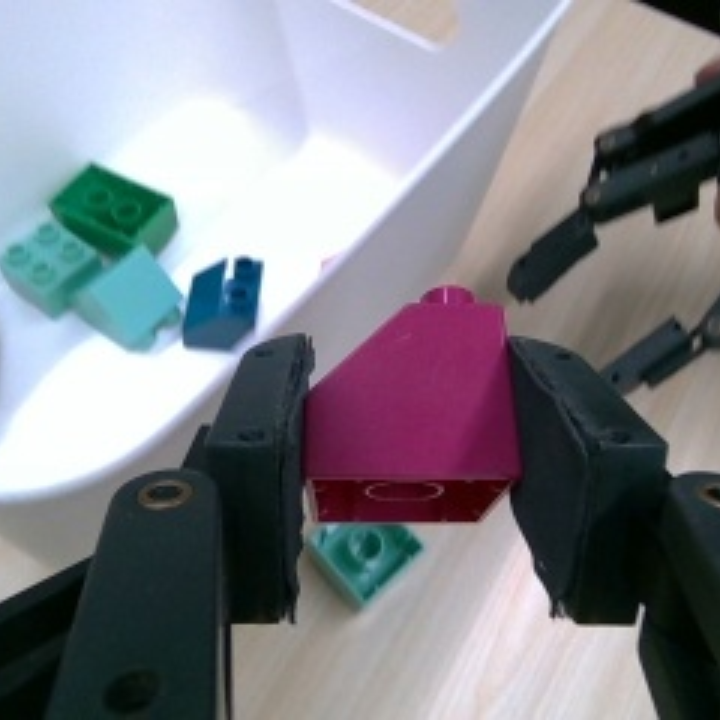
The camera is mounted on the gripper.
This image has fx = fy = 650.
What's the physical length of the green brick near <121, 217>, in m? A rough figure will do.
0.05 m
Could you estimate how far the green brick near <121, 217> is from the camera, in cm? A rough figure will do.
29 cm
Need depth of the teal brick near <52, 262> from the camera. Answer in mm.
280 mm
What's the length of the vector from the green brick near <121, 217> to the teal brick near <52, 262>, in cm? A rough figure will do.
4 cm
